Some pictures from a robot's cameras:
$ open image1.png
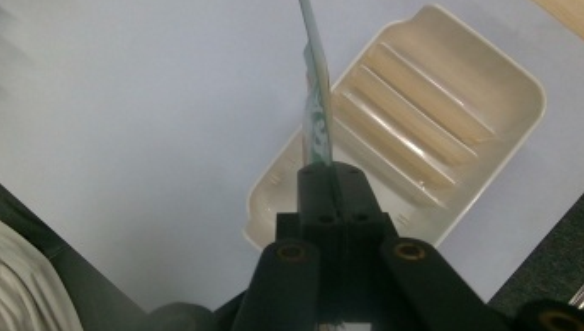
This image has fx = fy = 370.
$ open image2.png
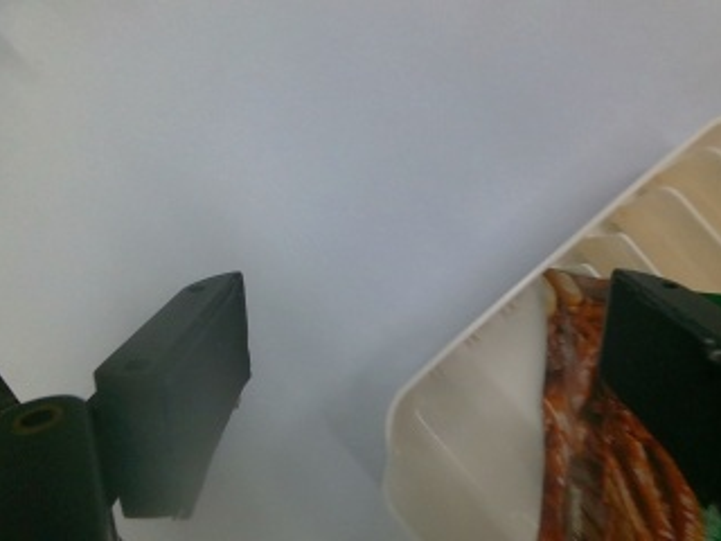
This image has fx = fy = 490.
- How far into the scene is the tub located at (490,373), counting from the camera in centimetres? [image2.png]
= 26.2
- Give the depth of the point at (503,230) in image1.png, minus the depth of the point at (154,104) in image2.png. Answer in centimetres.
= 8.1
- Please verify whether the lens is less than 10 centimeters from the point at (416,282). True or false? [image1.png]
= True
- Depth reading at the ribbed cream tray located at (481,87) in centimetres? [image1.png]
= 33.4
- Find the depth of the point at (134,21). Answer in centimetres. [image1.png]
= 39.0
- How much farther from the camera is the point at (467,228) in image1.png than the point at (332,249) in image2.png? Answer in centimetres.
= 9.6
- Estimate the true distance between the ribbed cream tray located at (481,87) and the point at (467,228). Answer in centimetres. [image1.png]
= 14.0
